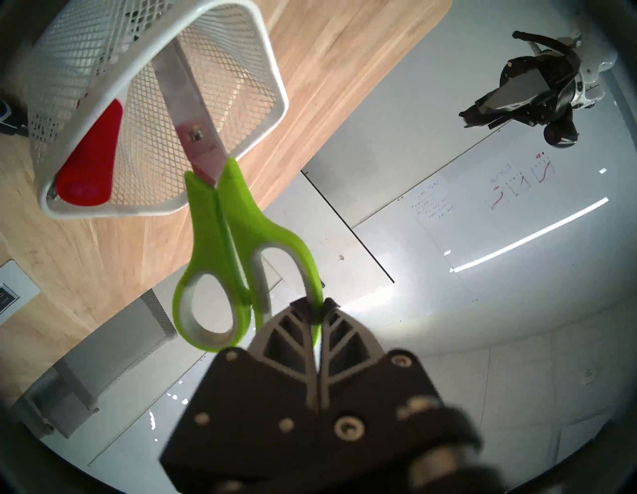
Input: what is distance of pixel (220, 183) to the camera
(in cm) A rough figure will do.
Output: 10 cm
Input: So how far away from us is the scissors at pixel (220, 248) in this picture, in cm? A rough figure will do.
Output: 11 cm
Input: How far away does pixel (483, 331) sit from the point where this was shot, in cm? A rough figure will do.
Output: 223 cm
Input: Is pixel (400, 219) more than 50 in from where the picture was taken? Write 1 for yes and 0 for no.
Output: 1
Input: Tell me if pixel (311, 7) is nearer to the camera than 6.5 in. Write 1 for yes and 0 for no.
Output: 0
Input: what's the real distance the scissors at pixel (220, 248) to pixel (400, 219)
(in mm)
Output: 2201 mm
